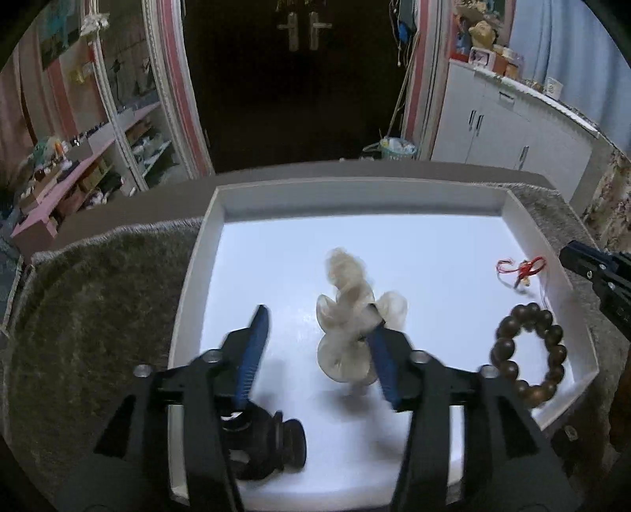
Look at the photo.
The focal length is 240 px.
How far is the spot at pixel (x=258, y=67) from where the picture was taken? Use mm. Digits only.
1155
Checking: how far is the spot at pixel (x=221, y=193) from my camera right now? Use mm. Digits only.
211
How far are the spot at pixel (x=258, y=67) and the spot at pixel (x=359, y=305) from each other? Use mm. Digits only.
1607
